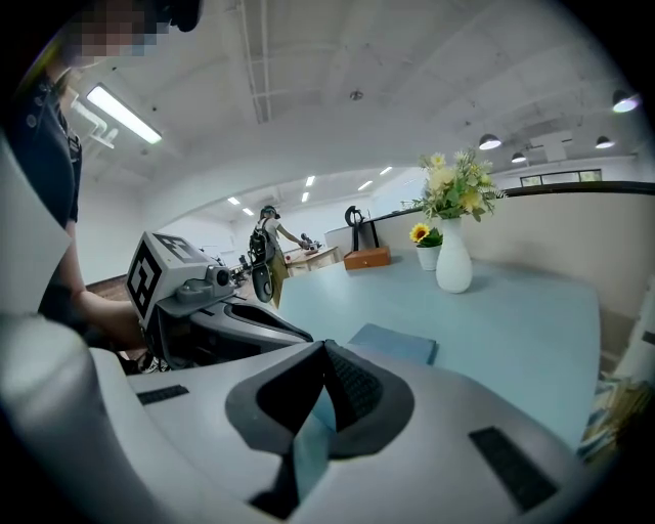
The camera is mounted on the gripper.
**Depth of the notebook at <394, 343> from the viewer? No need to be exact.**
That's 25 cm.

**Of the two, point <415, 276> and point <298, 231>, which one is farther back?**
Point <298, 231> is more distant.

**How far apart, point to point, are point <201, 279> and the notebook at <394, 343>? No need to be exact.**
The distance is about 31 cm.

**camera to point <209, 164> distance pls
No need to be exact.**
It's 208 cm away.

**Tell me how far into the scene point <201, 279> sits, measured from the camera. No need to be exact.**
Approximately 13 cm.

